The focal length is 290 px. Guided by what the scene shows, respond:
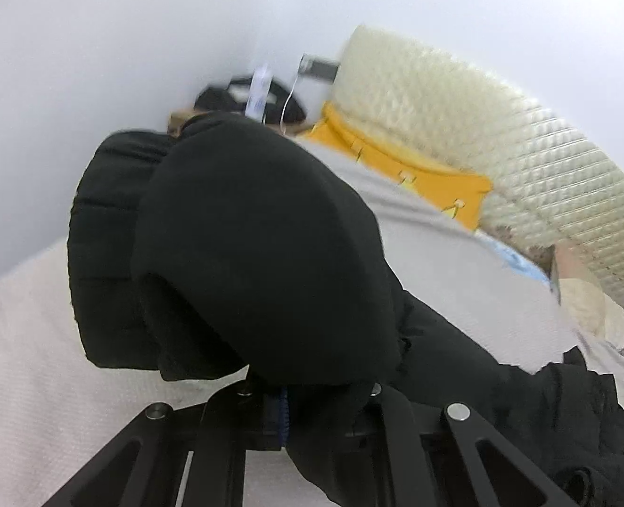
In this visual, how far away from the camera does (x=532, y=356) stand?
39.1cm

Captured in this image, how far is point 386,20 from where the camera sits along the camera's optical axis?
2.607ft

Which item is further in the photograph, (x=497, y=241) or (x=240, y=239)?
(x=497, y=241)

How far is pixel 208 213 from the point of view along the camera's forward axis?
6.9 centimetres

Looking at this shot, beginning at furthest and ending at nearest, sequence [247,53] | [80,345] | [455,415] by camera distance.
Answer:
[247,53] → [80,345] → [455,415]

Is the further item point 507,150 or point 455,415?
point 507,150

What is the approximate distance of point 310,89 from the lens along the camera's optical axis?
106.0 centimetres

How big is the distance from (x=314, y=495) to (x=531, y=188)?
1.07 meters

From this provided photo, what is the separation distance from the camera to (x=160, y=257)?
0.07 meters

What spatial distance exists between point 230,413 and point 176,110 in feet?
3.56

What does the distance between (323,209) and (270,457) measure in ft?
0.76

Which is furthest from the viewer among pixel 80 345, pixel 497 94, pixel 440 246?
pixel 497 94

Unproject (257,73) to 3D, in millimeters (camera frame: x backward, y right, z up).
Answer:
(-770, -168, 563)

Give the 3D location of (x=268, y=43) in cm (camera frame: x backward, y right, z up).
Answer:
(-101.9, -18.5, 92.1)

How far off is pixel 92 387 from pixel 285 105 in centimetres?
103.7

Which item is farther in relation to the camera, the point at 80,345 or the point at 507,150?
the point at 507,150

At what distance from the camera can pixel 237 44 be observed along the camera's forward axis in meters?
0.94

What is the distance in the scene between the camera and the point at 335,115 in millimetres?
895

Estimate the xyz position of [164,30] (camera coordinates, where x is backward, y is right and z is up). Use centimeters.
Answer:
(-61.2, -45.6, 69.7)

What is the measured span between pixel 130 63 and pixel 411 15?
38.00 inches

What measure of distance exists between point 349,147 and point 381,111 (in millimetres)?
237

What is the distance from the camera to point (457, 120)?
81.4 centimetres

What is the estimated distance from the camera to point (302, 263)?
0.07 m
